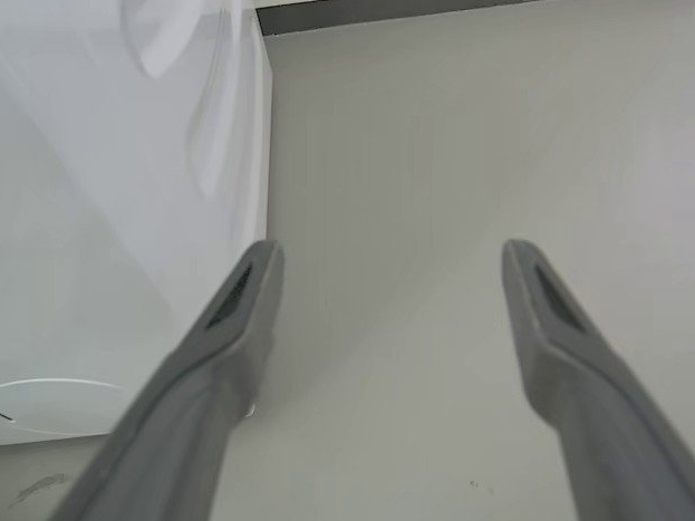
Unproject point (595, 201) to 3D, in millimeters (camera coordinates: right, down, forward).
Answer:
(263, -63, 569)

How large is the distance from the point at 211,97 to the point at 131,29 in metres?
0.14

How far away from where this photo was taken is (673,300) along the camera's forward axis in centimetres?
49.2

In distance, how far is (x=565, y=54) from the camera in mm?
718

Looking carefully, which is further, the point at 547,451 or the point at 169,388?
the point at 547,451

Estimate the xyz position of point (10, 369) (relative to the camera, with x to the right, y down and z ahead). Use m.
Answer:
(-0.206, 0.066, 0.352)

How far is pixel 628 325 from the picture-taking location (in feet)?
1.59

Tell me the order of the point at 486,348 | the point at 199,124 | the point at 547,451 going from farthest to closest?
1. the point at 486,348
2. the point at 547,451
3. the point at 199,124

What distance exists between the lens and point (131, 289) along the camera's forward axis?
0.29 meters

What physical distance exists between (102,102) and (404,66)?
0.57 meters

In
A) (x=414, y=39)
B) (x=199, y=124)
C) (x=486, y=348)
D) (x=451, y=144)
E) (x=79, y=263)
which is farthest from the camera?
(x=414, y=39)

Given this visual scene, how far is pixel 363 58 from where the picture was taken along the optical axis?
0.77 metres

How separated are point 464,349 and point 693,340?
20.0cm

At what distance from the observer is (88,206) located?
0.779ft

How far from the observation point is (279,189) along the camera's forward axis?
2.109 ft

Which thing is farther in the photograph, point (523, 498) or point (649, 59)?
point (649, 59)

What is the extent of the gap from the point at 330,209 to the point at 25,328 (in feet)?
1.16

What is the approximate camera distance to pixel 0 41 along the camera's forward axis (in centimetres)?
17.9

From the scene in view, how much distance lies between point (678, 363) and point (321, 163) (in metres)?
0.42

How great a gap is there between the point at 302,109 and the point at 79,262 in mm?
498

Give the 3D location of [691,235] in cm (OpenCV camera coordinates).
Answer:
(34.3, -2.4, 52.7)

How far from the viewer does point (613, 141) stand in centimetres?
61.6

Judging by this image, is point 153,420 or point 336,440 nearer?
point 153,420
